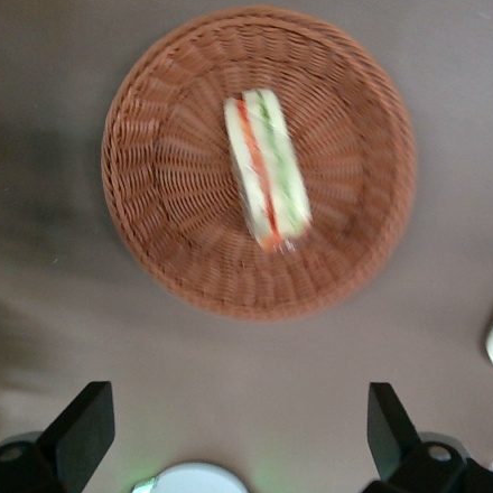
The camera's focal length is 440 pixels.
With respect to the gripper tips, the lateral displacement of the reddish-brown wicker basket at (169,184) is 9.7 cm to the left.
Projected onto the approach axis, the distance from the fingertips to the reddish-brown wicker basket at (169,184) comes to 30.7 cm.
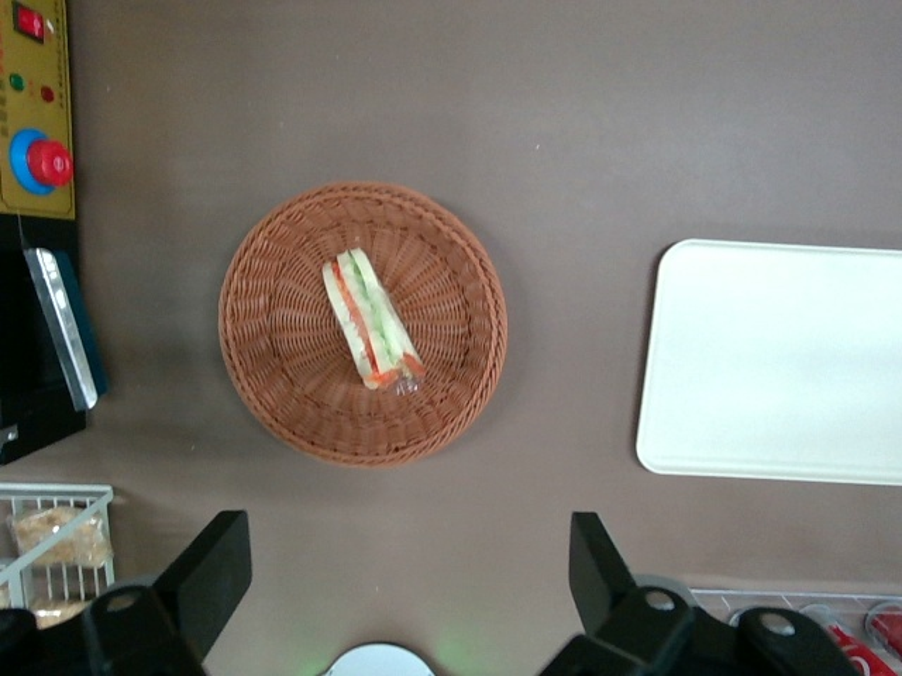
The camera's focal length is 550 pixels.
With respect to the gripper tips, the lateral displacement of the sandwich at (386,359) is 4.7 cm to the left.
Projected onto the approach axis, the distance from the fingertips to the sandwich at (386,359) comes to 33.2 cm.
